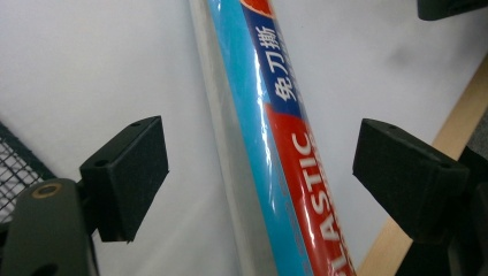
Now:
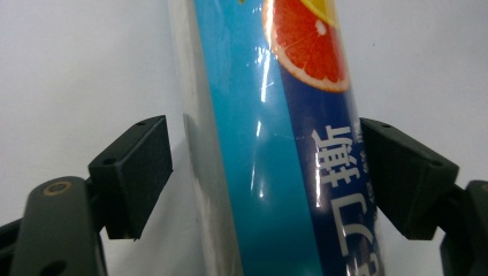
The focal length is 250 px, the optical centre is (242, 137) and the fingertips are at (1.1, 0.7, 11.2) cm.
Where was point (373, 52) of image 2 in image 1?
[303, 32]
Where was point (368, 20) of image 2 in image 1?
[297, 15]
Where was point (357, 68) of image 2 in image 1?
[294, 46]
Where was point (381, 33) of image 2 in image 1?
[305, 21]
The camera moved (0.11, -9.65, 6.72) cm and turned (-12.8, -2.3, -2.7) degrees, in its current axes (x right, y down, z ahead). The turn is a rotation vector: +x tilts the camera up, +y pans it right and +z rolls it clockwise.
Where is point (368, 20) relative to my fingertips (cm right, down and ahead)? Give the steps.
Match in image 1: (297, 15)
Lens distortion: small
Without the rotation = (297, 15) rotated by (12.8, 2.3, 2.7) degrees = (325, -62)
Disparity in y = -62 - 20 = -82 px
Pixels from centre = -62 - 137 = -199 px
Depth = (focal length * move down - pixels from centre * move ahead) / disparity = (250 * (-9.65) - (-199) * 6.72) / (-82) = (-2412.5 - (-1337.28)) / (-82) = -1075.22 / (-82) = 13.1 cm
Right of the camera = (x - centre x) * depth / focal length = (368 - 242) * 13.1 / 250 = 6.6 cm
Down from the camera = (y - centre y) * depth / focal length = (20 - 137) * 13.1 / 250 = -6.1 cm
Offset = (right, down, depth) - fingertips = (6.6, -6.1, 13.1) - (1.1, 0.7, 11.2) = (5.5, -6.8, 1.9) cm
Would closing now pinch that exact spot? no
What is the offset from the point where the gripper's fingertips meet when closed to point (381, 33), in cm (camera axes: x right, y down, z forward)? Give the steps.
Match in image 1: (305, 21)
Lens distortion: small
Without the rotation = (305, 21) rotated by (12.8, 2.3, 2.7) degrees = (334, -54)
Disparity in y = -54 - 33 = -87 px
Pixels from centre = -54 - 137 = -191 px
Depth = (focal length * move down - pixels from centre * move ahead) / disparity = (250 * (-9.65) - (-191) * 6.72) / (-87) = (-2412.5 - (-1283.52)) / (-87) = -1128.98 / (-87) = 13.0 cm
Right of the camera = (x - centre x) * depth / focal length = (381 - 242) * 13.0 / 250 = 7.2 cm
Down from the camera = (y - centre y) * depth / focal length = (33 - 137) * 13.0 / 250 = -5.4 cm
Offset = (right, down, depth) - fingertips = (7.2, -5.4, 13.0) - (1.1, 0.7, 11.2) = (6.1, -6.1, 1.8) cm
Would closing now pinch that exact spot? no
